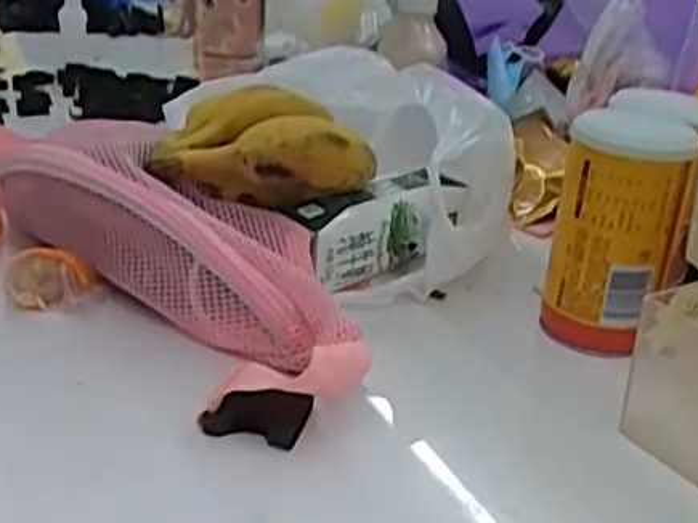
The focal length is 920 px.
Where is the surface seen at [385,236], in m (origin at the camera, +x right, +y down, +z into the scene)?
(0.022, -0.015, 0.547)

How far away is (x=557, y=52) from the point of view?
0.777 m

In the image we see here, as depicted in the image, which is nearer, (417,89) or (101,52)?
(417,89)

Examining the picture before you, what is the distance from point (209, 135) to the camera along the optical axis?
51.4cm

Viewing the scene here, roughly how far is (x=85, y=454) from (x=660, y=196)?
0.990 feet

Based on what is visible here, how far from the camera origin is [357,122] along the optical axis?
0.583 m

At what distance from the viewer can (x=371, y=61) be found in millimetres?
602

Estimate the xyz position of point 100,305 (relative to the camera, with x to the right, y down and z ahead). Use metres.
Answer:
(-0.136, 0.024, 0.504)

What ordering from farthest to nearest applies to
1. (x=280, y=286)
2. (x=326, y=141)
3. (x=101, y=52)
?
(x=101, y=52), (x=326, y=141), (x=280, y=286)

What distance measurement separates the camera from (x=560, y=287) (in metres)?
0.498

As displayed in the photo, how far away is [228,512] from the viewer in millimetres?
365

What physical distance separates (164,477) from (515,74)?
50.1 cm

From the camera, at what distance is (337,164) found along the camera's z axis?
0.519 metres

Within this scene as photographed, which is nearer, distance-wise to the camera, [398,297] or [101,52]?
[398,297]

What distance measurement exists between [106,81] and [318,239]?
1.537 feet

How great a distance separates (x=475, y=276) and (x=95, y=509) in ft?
0.936

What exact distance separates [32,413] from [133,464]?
0.068 meters

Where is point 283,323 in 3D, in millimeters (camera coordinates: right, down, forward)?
(-32, 30, 452)

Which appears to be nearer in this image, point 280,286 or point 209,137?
point 280,286

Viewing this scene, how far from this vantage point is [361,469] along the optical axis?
0.396 meters

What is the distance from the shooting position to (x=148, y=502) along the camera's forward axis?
0.366 meters

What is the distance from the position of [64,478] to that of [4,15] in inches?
34.53

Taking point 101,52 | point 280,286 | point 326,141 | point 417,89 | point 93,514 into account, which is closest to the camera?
point 93,514
